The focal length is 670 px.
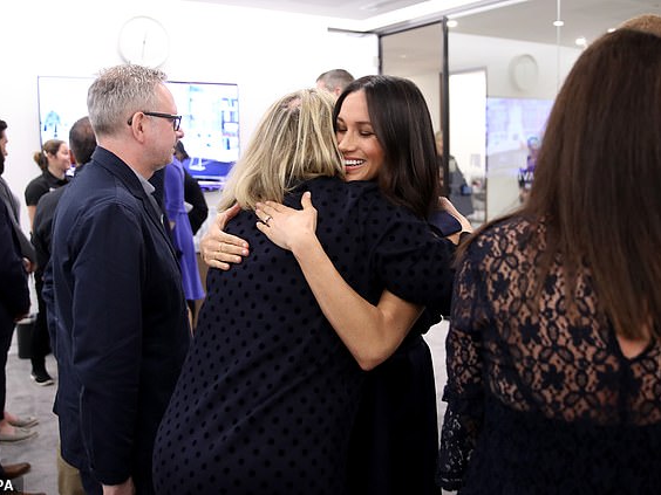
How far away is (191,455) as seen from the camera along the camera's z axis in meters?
1.23

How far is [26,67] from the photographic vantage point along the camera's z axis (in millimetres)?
5543

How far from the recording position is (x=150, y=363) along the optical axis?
1.73 meters

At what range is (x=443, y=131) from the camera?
19.1ft

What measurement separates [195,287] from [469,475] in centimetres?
333

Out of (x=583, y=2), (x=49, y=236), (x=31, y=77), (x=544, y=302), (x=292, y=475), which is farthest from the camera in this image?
(x=31, y=77)

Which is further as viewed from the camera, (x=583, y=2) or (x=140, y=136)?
(x=583, y=2)

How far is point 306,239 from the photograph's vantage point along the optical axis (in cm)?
127

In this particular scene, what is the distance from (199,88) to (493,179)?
2785mm

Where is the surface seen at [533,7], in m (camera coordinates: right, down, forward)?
(1.47, -1.74, 4.80)

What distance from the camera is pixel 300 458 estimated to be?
121 cm

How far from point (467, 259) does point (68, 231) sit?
104 cm

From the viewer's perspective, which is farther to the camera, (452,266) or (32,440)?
(32,440)

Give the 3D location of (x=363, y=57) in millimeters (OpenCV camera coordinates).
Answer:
(344, -1953, 6857)

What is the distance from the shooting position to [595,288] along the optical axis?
94 cm

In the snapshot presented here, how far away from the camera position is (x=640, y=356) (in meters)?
0.94

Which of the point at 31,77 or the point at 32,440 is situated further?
the point at 31,77

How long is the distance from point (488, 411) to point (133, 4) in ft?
18.5

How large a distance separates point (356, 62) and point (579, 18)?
9.41 feet

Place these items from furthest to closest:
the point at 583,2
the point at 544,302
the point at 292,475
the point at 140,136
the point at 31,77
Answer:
1. the point at 31,77
2. the point at 583,2
3. the point at 140,136
4. the point at 292,475
5. the point at 544,302

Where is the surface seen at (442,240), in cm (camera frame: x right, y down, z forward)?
(23, -1, 134)

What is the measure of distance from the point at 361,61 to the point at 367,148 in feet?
18.5

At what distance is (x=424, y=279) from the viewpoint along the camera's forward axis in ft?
4.20
